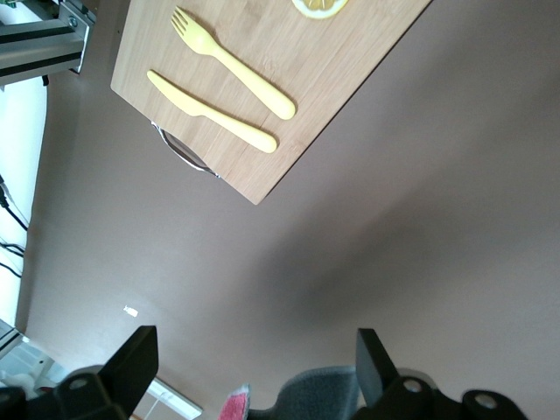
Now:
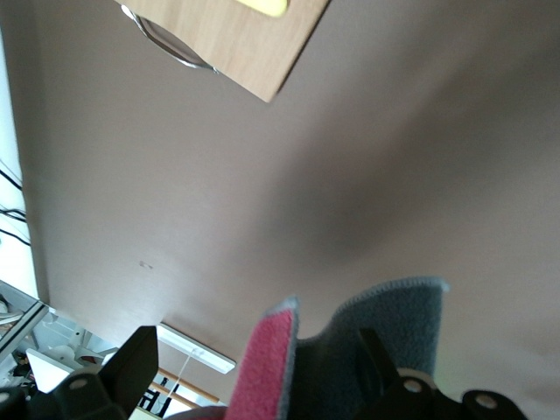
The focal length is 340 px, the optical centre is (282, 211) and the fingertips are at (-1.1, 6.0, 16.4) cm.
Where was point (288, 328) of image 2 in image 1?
[243, 407]
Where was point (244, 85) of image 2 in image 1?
[239, 190]
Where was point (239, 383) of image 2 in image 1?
out of view
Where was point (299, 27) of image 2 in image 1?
[284, 161]
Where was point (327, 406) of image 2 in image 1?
out of view
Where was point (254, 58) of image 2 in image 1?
[248, 174]
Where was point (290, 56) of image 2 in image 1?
[276, 178]
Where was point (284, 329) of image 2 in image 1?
[240, 408]
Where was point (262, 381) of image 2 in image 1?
out of view
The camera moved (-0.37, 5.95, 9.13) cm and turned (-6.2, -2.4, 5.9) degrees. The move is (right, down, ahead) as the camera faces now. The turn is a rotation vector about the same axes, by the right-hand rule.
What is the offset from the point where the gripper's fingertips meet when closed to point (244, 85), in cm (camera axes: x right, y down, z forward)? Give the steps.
Match in image 1: (239, 190)
Lens distortion: small
Corrected for the turn = (239, 190) rotated by (6.2, 2.4, -5.9) degrees = (249, 157)
Disparity in y = 157 - 85 = 72 px
Pixels from centre = 157 - 211 = -54 px
Depth = (focal length × move down - pixels from centre × move ahead) / disparity = (340 × 5.95 - (-54) × 9.13) / 72 = (2023 - (-493.02)) / 72 = 2516.02 / 72 = 34.9 cm
Right of the camera = (x - centre x) × depth / focal length = (244 - 282) × 34.9 / 340 = -3.9 cm
Down from the camera = (y - centre y) × depth / focal length = (85 - 211) × 34.9 / 340 = -12.9 cm
From the fingertips = (right, down, depth) - fingertips = (-3.9, -12.9, 34.9) - (-1.1, 6.0, 16.4) = (-2.8, -18.9, 18.5) cm
If I closed now, would that point be between the fingertips? no
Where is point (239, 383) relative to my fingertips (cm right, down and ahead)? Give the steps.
Match in image 1: out of view, so can't triangulate
Estimated depth ≈ 15.4 cm
Right of the camera = (x - centre x) × depth / focal length = (239 - 282) × 15.4 / 340 = -1.9 cm
Down from the camera = (y - centre y) × depth / focal length = (383 - 211) × 15.4 / 340 = 7.8 cm
From the fingertips = (right, down, depth) - fingertips = (-1.9, 7.8, 15.4) - (-1.1, 6.0, 16.4) = (-0.8, 1.8, -1.0) cm
If I closed now, would that point be between the fingertips? maybe
